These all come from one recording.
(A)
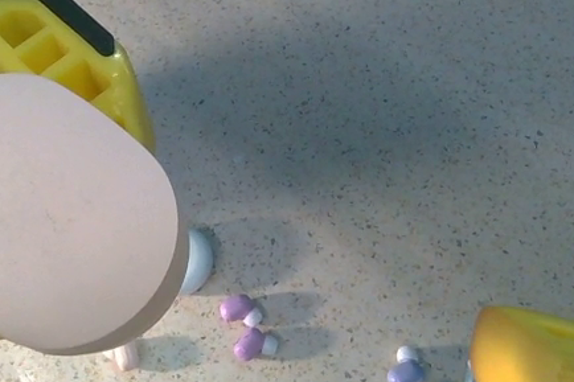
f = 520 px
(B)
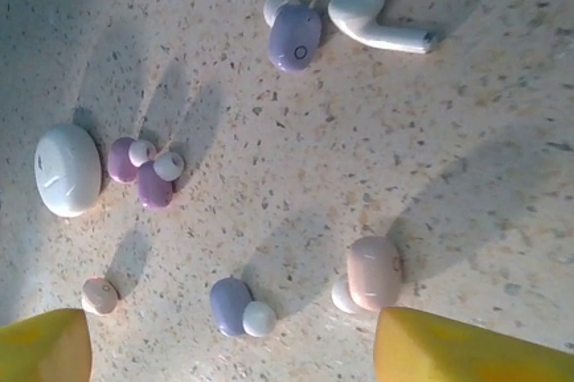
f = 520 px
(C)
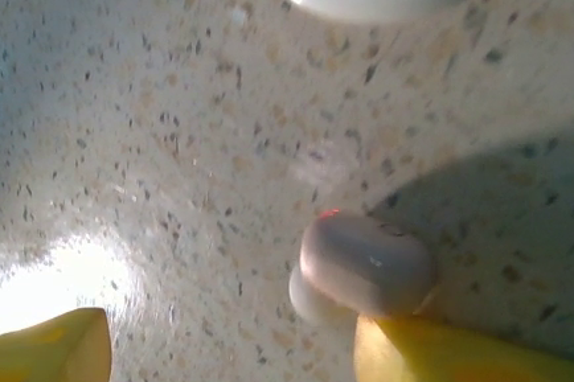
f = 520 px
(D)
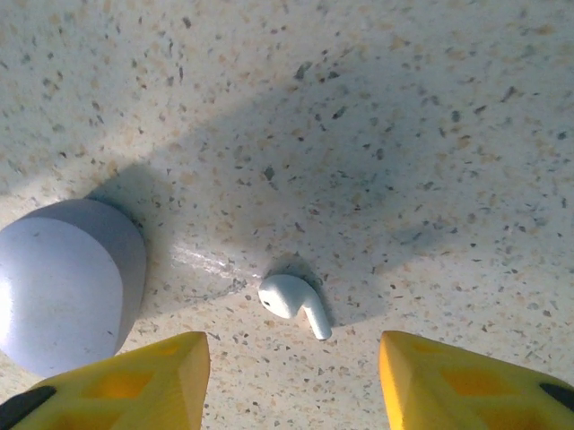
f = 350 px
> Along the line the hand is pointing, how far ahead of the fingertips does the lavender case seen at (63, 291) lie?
Looks like 0.5 in.
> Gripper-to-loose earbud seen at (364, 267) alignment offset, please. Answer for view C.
The offset is 0.8 in to the right and 0.7 in up.
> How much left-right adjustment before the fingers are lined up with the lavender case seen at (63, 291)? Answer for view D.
2.6 in to the left, roughly.
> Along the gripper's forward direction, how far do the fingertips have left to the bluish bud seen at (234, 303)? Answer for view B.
The bluish bud seen at (234, 303) is 3.0 in ahead.
